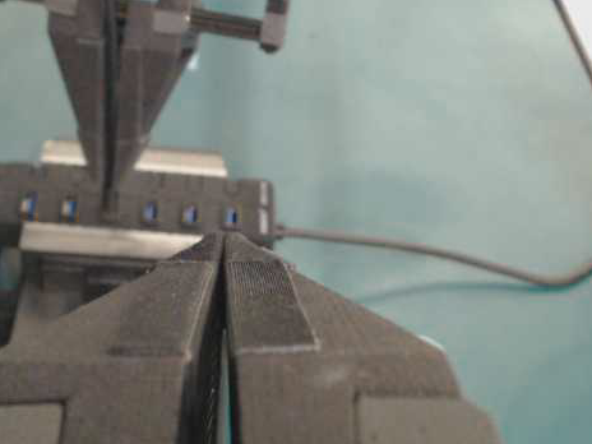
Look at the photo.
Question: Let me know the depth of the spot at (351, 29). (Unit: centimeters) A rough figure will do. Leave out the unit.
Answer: 64

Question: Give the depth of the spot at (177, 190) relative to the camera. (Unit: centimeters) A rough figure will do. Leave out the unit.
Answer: 42

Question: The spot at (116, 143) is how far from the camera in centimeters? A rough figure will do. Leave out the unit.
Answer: 35

